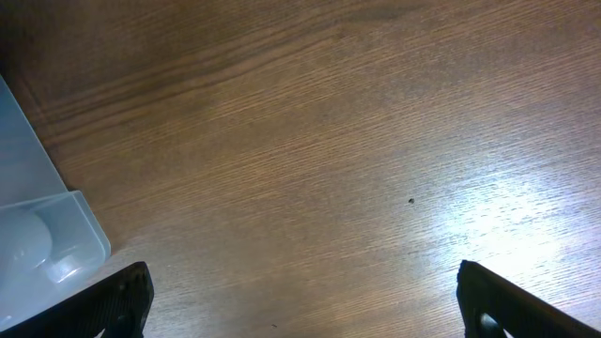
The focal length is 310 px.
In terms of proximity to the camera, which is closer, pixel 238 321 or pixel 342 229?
pixel 342 229

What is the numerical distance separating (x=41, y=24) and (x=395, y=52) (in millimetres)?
297

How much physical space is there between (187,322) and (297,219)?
0.512 feet

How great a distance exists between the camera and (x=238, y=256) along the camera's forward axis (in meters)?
0.28

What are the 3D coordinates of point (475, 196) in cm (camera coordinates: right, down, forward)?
(15.2, 2.4, 25.9)

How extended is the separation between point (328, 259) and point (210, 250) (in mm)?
109

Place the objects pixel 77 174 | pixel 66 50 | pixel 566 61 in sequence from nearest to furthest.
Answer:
pixel 566 61 < pixel 66 50 < pixel 77 174

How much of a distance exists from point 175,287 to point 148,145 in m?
0.14

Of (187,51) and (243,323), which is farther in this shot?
(243,323)

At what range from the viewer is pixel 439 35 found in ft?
0.78

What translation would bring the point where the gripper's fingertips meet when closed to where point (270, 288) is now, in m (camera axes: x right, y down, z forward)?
(-0.025, 0.079, 0.193)

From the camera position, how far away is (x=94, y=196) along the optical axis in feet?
0.93

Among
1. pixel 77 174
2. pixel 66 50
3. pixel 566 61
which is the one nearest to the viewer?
pixel 566 61

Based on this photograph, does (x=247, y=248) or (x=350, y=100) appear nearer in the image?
(x=350, y=100)

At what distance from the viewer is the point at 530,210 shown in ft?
0.85

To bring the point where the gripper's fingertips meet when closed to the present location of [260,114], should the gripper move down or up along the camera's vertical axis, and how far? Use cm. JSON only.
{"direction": "up", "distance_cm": 8.1}

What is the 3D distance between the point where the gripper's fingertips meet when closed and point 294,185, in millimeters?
174

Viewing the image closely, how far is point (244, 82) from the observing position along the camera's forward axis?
254mm

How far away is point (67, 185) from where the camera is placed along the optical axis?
28.2cm

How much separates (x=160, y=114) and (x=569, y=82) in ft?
1.10

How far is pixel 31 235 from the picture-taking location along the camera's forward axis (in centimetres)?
28.6

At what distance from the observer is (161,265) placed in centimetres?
29.1

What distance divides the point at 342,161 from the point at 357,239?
7.3 centimetres

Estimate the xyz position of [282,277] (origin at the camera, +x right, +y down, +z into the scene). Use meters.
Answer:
(-0.015, 0.102, 0.285)

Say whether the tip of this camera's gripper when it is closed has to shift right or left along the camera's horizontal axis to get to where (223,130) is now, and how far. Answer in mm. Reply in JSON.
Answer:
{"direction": "left", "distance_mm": 63}

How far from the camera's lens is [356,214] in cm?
26.9

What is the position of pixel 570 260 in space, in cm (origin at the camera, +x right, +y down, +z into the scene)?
(23.8, 8.1, 26.4)
